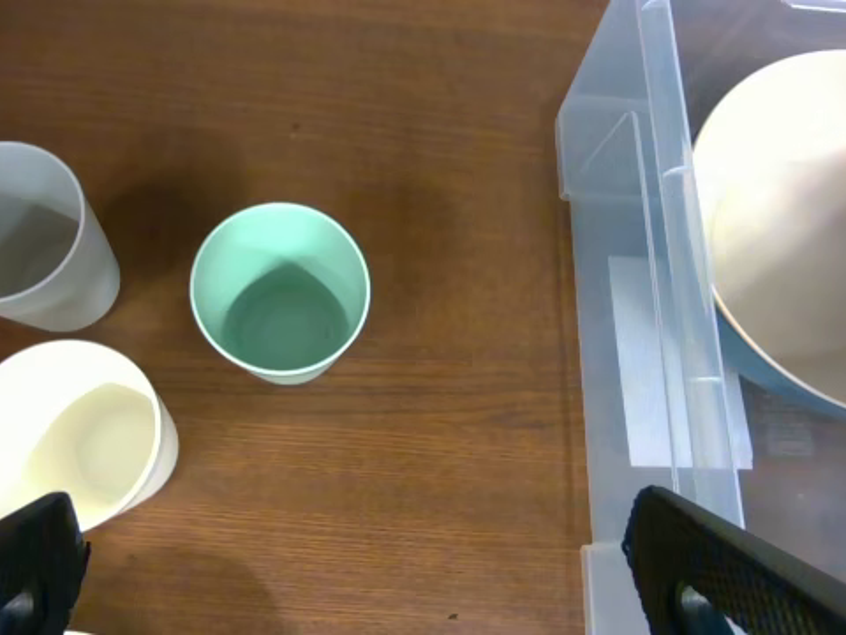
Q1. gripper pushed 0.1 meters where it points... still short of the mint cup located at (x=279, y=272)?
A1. Yes

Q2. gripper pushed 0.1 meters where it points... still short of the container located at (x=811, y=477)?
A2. Yes

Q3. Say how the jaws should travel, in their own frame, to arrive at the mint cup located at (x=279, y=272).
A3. Left by 45 millimeters, down by 43 millimeters, forward by 224 millimeters

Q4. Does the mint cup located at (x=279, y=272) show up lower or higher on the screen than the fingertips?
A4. Higher

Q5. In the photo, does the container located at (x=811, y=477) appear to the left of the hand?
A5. No

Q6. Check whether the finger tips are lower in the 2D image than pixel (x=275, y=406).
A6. Yes

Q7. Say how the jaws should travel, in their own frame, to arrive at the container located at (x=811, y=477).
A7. Right by 256 millimeters, down by 149 millimeters, forward by 179 millimeters

